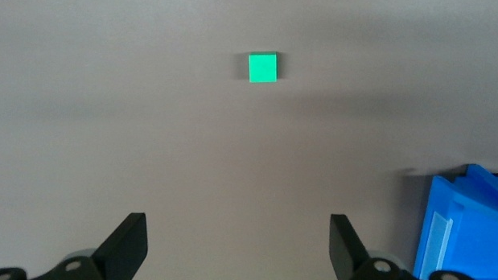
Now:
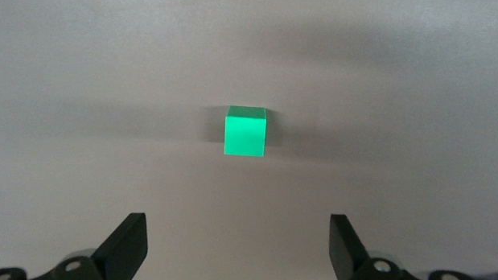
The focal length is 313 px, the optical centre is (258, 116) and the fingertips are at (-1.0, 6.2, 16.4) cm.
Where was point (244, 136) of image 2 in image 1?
[262, 67]
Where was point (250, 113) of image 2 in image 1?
[266, 53]
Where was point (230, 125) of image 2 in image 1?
[252, 60]
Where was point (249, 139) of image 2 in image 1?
[266, 69]
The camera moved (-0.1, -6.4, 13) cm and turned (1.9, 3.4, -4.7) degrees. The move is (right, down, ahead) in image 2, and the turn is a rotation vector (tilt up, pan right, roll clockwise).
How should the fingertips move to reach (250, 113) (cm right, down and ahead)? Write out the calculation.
Same point in image 1: (266, 53)
Lens distortion: small
Without the rotation = (266, 53) rotated by (-1.9, -3.4, 4.7) degrees = (252, 64)
Disparity in y = 64 - 113 = -49 px
Pixels from centre = 64 - 116 = -52 px
Depth = (focal length * move down - pixels from centre * move ahead) / disparity = (313 * (-6.4) - (-52) * 13) / (-49) = (-2003.2 - (-676)) / (-49) = -1327.2 / (-49) = 27.1 cm
Right of the camera = (x - centre x) * depth / focal length = (250 - 258) * 27.1 / 313 = -0.7 cm
Down from the camera = (y - centre y) * depth / focal length = (113 - 116) * 27.1 / 313 = -0.3 cm
From the fingertips = (right, down, depth) - fingertips = (-0.7, -0.3, 27.1) - (-1.0, 6.2, 16.4) = (0.3, -6.5, 10.7) cm
Between the fingers? no
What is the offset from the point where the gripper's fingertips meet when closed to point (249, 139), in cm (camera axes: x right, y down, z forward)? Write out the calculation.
Same point in image 1: (266, 69)
Lens distortion: small
Without the rotation = (266, 69) rotated by (-1.9, -3.4, 4.7) degrees = (251, 80)
Disparity in y = 80 - 139 = -59 px
Pixels from centre = 80 - 116 = -36 px
Depth = (focal length * move down - pixels from centre * move ahead) / disparity = (313 * (-6.4) - (-36) * 13) / (-59) = (-2003.2 - (-468)) / (-59) = -1535.2 / (-59) = 26.0 cm
Right of the camera = (x - centre x) * depth / focal length = (249 - 258) * 26.0 / 313 = -0.7 cm
Down from the camera = (y - centre y) * depth / focal length = (139 - 116) * 26.0 / 313 = 1.9 cm
From the fingertips = (right, down, depth) - fingertips = (-0.7, 1.9, 26.0) - (-1.0, 6.2, 16.4) = (0.3, -4.3, 9.6) cm
Between the fingers? no
